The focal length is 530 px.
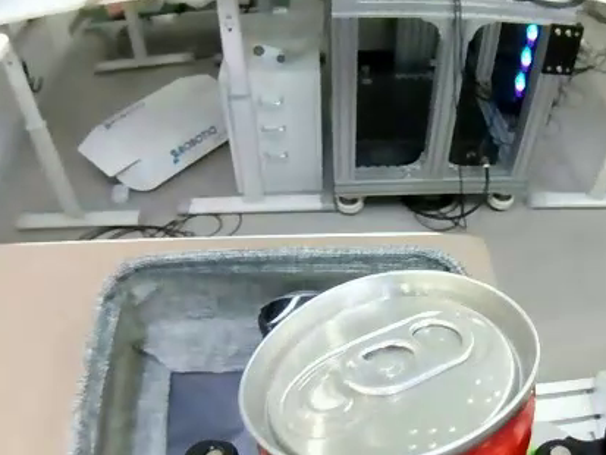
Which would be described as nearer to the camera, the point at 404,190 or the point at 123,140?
the point at 404,190

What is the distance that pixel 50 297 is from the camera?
40.6 cm

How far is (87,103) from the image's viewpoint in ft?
6.976

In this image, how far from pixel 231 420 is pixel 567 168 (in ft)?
5.783

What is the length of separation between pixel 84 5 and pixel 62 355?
3.089 feet

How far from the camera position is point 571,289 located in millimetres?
1400

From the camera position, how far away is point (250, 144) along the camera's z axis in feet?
4.912

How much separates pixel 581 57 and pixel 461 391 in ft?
8.913

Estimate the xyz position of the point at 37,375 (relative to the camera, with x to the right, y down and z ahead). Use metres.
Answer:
(-0.203, 0.109, 0.359)

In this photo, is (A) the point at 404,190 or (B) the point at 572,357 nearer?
(B) the point at 572,357

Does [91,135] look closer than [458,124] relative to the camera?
No

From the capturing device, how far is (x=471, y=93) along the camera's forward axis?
166.2 cm

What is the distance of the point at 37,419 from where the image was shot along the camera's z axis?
33.4cm

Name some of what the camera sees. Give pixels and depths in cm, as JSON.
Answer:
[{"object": "red can", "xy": [392, 398], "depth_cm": 9.4}]

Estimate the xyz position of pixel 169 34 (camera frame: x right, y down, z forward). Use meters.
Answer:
(-0.658, -0.950, 2.450)

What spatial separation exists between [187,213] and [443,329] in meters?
1.592

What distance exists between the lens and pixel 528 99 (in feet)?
4.317

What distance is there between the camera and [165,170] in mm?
1734
